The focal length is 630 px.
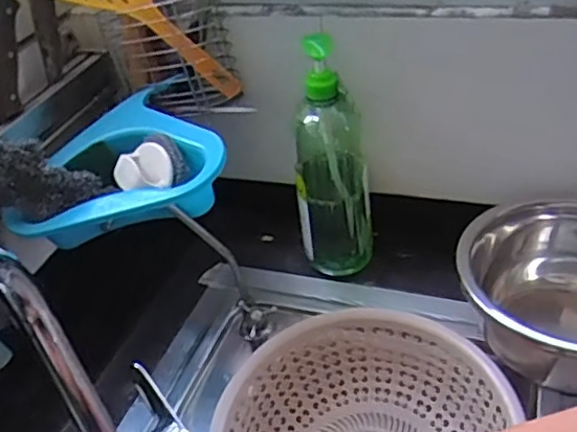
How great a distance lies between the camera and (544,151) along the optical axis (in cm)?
89.2

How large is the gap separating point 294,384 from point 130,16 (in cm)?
47.3

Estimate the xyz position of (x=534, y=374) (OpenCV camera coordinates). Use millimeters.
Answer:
(252, 163, 633)

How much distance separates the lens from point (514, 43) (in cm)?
71.6

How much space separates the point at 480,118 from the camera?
2.792 feet

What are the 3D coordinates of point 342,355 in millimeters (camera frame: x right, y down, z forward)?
(66, 168, 750)

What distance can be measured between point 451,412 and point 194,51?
0.515 m

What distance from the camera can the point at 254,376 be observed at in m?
0.705

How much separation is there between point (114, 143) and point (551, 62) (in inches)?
20.33

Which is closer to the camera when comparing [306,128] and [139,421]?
[139,421]

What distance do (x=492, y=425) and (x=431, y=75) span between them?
427 millimetres

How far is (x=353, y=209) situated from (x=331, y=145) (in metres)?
0.098

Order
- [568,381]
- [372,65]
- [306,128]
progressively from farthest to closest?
[372,65]
[306,128]
[568,381]

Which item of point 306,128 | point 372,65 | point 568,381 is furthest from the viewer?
point 372,65

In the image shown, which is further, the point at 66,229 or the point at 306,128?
the point at 306,128

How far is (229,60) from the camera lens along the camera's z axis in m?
0.807

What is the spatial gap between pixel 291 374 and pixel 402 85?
0.398m

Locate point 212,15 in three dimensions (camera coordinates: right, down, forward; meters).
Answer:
(-0.096, -0.253, 0.795)

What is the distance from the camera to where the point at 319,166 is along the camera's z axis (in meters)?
0.764

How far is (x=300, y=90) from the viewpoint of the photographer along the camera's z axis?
0.815 m

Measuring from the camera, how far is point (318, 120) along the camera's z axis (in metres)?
0.725

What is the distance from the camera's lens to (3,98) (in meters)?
0.687

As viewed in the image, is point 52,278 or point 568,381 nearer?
point 568,381
